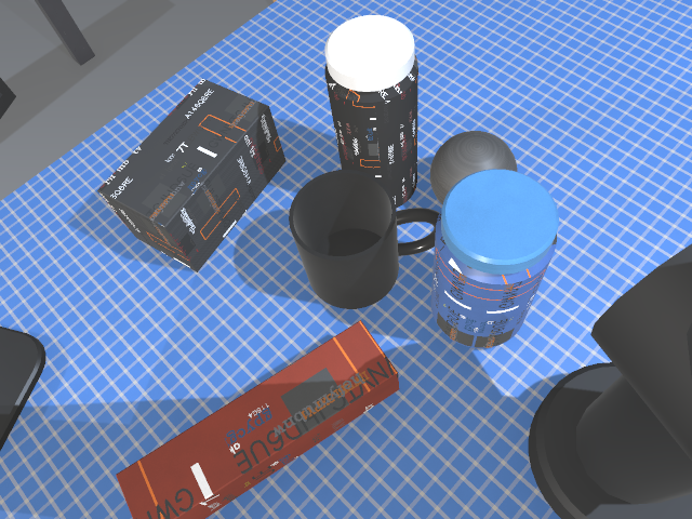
**Question:** Checking: how far is the jar at <491, 255> from my camera right now?
**Answer:** ~30.3 cm.

**Question:** Say the depth of the box at <197, 173>.
**Answer:** ~42.7 cm.

**Question:** Looking at this photo, what's the depth of the spot at pixel <460, 140>?
**Answer:** ~42.7 cm.

**Question:** The mug at <351, 228> is how far from the camera?
**Answer:** ~46.9 cm.

